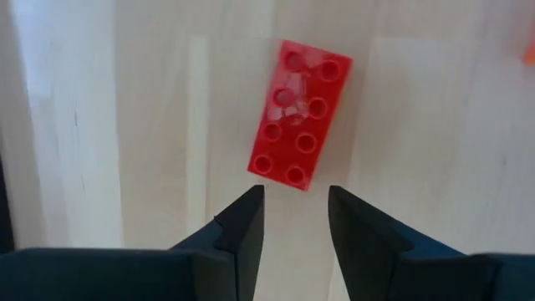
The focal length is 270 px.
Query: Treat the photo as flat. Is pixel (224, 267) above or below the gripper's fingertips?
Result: below
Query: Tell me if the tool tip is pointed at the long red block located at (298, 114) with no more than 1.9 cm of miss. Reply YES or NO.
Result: NO
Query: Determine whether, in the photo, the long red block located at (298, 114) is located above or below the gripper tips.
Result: above
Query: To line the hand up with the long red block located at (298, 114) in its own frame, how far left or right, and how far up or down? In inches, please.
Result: 0.1 in to the right, 1.2 in up
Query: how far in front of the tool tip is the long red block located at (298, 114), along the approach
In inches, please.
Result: around 0.7 in
